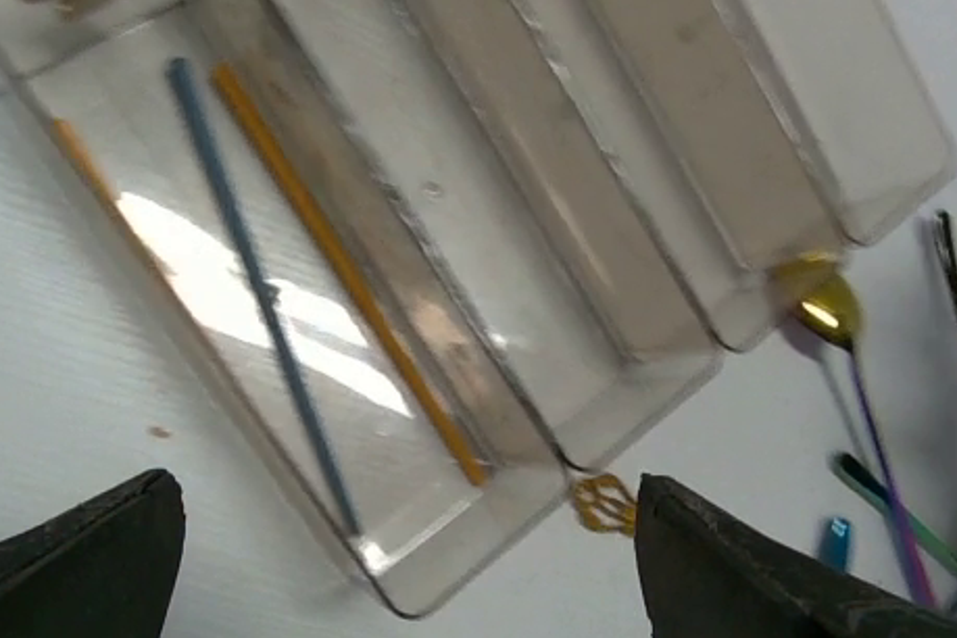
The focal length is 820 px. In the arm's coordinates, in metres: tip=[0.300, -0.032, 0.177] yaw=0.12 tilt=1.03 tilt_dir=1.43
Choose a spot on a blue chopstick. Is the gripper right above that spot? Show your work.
Blue chopstick: at (180, 69)
Spot straight below the gripper: (243, 481)
Offset right in the image ≈ -0.028 m
Offset up in the image ≈ 0.150 m
Image right, in the arm's axes = (cos(yaw), sin(yaw)) = (cos(0.12), sin(0.12)) = (0.993, 0.120)
Image up, in the arm's axes = (-sin(yaw), cos(yaw)) = (-0.120, 0.993)
Move = offset right × image right + offset up × image up = -0.028 × (0.993, 0.120) + 0.150 × (-0.120, 0.993) = (-0.046, 0.146) m
Goal = tip + move = (0.300, -0.032) + (-0.046, 0.146) = (0.254, 0.114) m
Distance to move = √((-0.046)² + 0.146²) = 0.153 m
Lined up (within 0.02 m)? 0.153 ≥ 0.02, so no
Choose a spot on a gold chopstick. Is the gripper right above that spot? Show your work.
Gold chopstick: at (230, 88)
Spot straight below the gripper: (243, 481)
Offset right in the image ≈ -0.010 m
Offset up in the image ≈ 0.145 m
Image right, in the arm's axes = (cos(yaw), sin(yaw)) = (cos(0.12), sin(0.12)) = (0.993, 0.120)
Image up, in the arm's axes = (-sin(yaw), cos(yaw)) = (-0.120, 0.993)
Move = offset right × image right + offset up × image up = -0.010 × (0.993, 0.120) + 0.145 × (-0.120, 0.993) = (-0.027, 0.143) m
Goal = tip + move = (0.300, -0.032) + (-0.027, 0.143) = (0.273, 0.111) m
Distance to move = √((-0.027)² + 0.143²) = 0.146 m
Lined up (within 0.02 m)? 0.146 ≥ 0.02, so no
